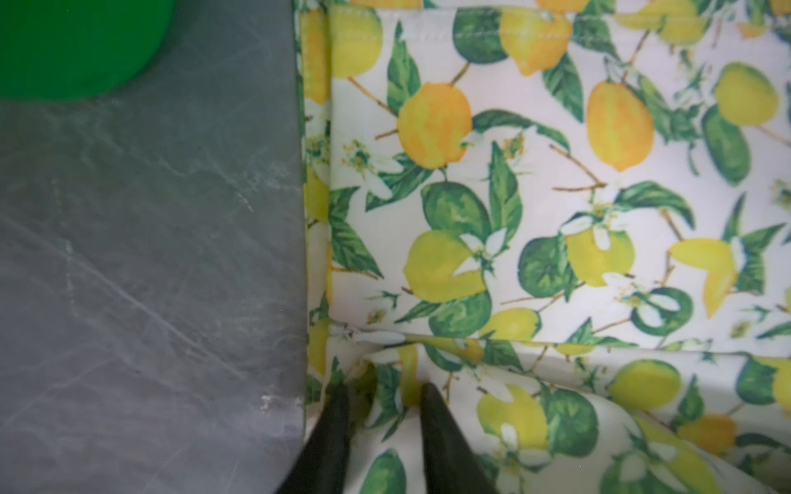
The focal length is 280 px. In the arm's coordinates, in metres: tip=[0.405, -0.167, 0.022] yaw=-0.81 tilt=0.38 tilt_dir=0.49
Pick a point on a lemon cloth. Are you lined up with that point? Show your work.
Lemon cloth: at (548, 153)
Spot straight below the gripper: (383, 402)
Offset right in the image ≈ 0.052 m
Offset up in the image ≈ 0.078 m
Image right, in the arm's axes = (cos(yaw), sin(yaw)) = (cos(-0.81), sin(-0.81)) = (0.689, -0.724)
Image up, in the arm's axes = (-sin(yaw), cos(yaw)) = (0.724, 0.689)
Move = offset right · image right + offset up · image up = 0.052 · (0.689, -0.724) + 0.078 · (0.724, 0.689) = (0.092, 0.016) m
Target = tip + move = (0.405, -0.167) + (0.092, 0.016) = (0.497, -0.151) m
Length of the move = √(0.092² + 0.016²) = 0.093 m
Lined up (within 0.02 m)? 0.093 ≥ 0.02, so no
